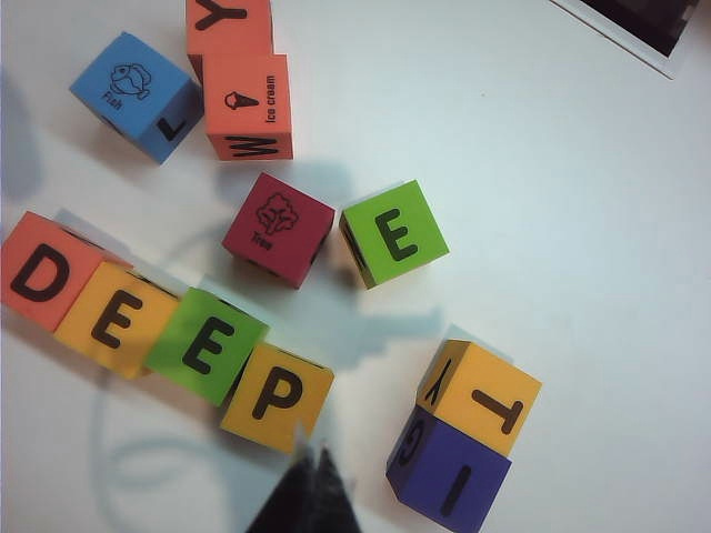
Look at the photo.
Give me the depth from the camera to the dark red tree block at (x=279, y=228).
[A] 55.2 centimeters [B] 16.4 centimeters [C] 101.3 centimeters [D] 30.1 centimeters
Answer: D
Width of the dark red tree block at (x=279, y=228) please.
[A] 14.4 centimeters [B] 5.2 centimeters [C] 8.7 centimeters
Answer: B
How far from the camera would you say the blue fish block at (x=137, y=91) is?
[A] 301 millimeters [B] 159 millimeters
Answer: A
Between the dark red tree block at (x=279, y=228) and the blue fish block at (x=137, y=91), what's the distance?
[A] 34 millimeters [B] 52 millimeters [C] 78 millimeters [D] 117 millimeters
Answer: D
